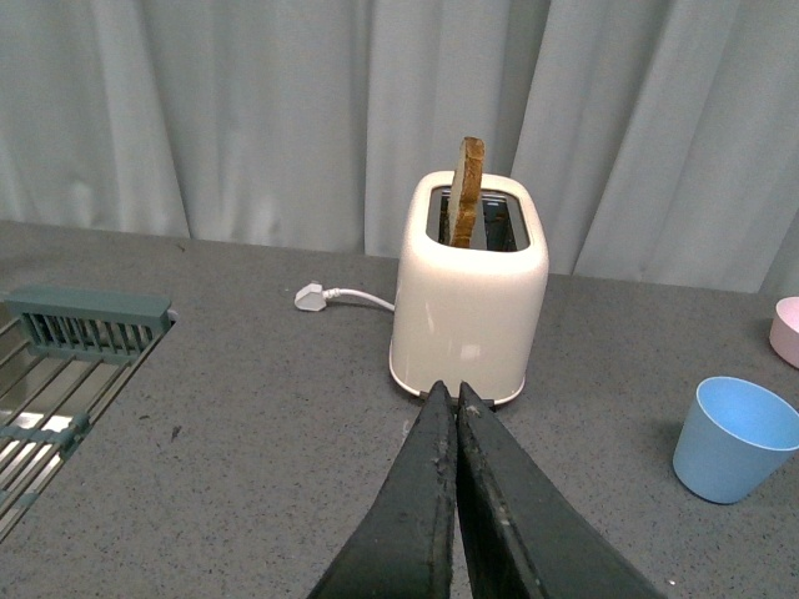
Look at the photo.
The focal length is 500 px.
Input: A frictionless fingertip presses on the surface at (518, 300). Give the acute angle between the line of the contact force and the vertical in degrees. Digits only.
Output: 87
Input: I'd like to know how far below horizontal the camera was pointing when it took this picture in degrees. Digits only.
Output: 32
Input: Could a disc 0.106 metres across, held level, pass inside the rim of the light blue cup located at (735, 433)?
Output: Nope.
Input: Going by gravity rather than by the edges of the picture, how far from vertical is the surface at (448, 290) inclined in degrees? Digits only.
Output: 4
